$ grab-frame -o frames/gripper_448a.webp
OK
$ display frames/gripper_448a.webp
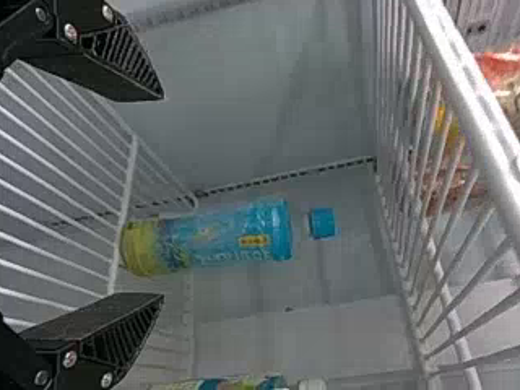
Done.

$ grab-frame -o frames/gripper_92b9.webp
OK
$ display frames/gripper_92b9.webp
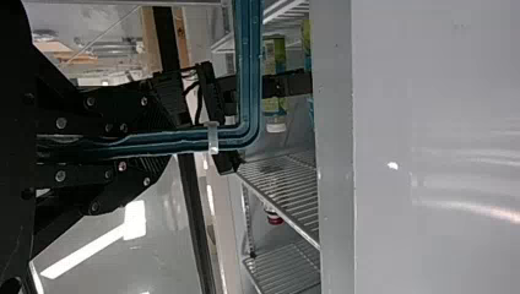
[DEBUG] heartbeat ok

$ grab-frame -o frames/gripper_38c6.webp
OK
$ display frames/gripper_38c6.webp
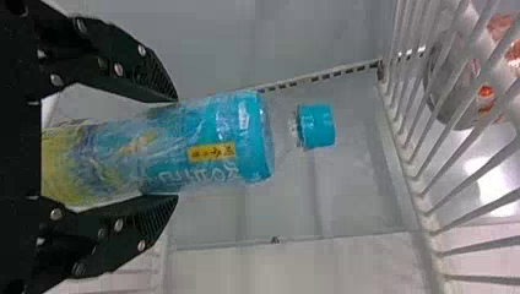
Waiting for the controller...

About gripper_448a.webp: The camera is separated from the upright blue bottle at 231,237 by thirty-three centimetres.
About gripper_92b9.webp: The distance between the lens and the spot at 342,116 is seventeen centimetres.
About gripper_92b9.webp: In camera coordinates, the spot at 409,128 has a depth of nineteen centimetres.
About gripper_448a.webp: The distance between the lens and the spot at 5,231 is sixty-three centimetres.
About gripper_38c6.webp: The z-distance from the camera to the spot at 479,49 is twelve centimetres.
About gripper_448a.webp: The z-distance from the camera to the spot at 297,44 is thirty-three centimetres.
